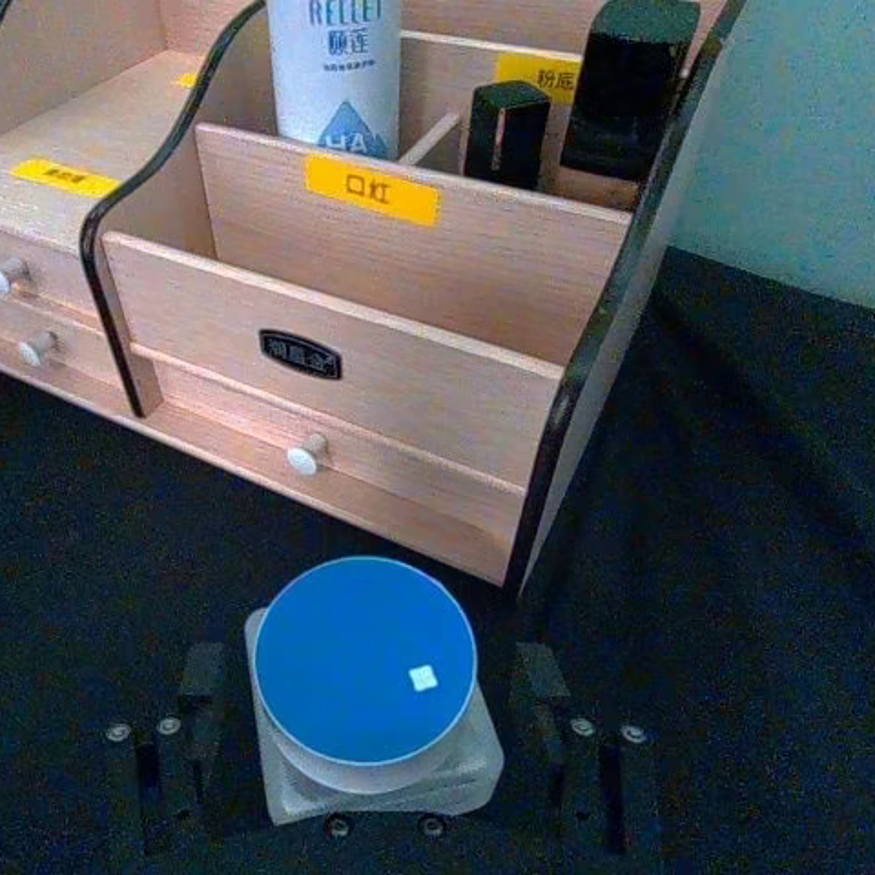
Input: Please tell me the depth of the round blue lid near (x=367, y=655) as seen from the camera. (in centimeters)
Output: About 17.0 cm.
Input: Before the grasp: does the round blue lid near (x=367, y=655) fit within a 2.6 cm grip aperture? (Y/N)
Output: N.
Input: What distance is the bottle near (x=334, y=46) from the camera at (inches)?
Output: About 8.8 in.
